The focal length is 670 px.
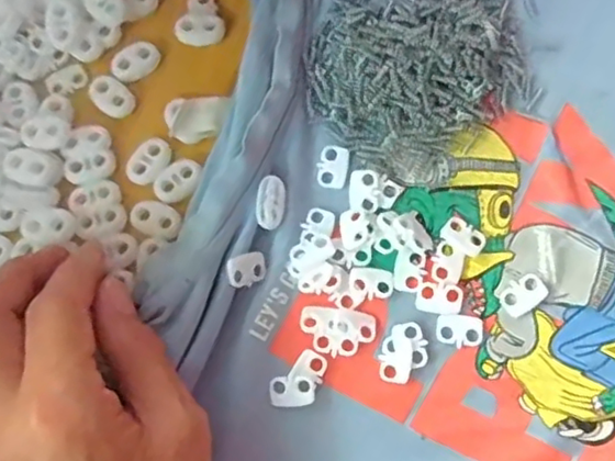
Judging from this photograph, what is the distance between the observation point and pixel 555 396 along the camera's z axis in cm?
26.5

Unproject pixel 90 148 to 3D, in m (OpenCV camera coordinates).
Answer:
(-0.096, -0.036, 0.299)

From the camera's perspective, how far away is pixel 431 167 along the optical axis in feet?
0.964

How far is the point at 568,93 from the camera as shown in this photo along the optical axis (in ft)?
0.978

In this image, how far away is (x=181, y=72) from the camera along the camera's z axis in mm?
313

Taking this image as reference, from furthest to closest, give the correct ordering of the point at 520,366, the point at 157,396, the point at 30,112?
the point at 30,112 → the point at 520,366 → the point at 157,396

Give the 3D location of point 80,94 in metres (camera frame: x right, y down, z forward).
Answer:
(-0.104, -0.062, 0.311)

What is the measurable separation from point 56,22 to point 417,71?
0.537 ft

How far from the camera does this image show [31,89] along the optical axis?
1.016ft

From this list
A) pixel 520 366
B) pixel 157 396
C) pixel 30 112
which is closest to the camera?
pixel 157 396

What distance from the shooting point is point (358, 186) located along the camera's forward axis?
290mm

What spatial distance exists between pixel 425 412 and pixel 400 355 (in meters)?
0.025

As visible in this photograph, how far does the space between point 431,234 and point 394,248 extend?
0.060 ft

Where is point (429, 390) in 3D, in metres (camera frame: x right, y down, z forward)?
(0.050, 0.065, 0.268)

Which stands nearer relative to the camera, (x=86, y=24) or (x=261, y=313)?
(x=261, y=313)

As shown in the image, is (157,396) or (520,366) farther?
(520,366)

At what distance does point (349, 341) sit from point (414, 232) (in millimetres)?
54

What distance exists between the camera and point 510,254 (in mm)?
283

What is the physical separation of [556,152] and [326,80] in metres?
0.105

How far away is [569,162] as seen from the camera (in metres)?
0.290

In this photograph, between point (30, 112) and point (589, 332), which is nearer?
point (589, 332)

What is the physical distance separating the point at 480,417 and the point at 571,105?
14.2 cm

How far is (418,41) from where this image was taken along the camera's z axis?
0.291 m
